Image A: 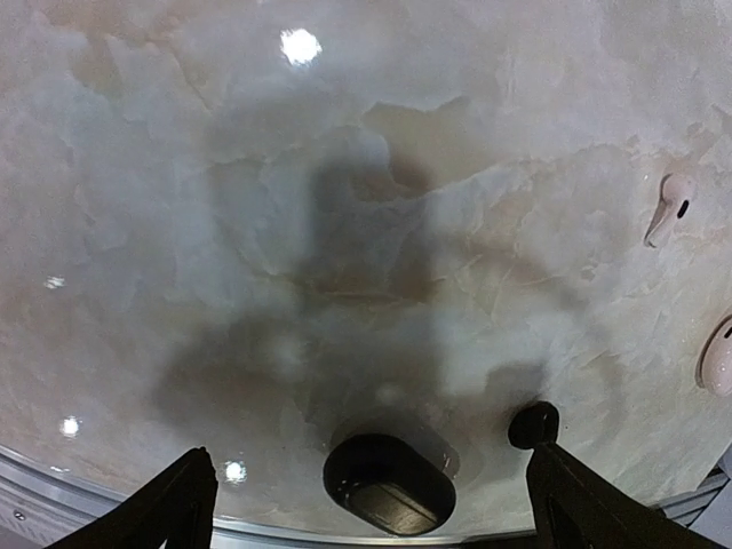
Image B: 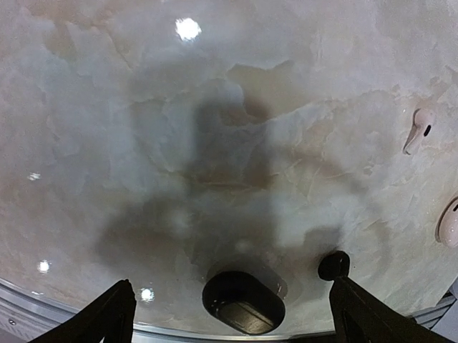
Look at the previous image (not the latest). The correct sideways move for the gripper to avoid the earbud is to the left.
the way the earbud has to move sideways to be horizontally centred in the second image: left.
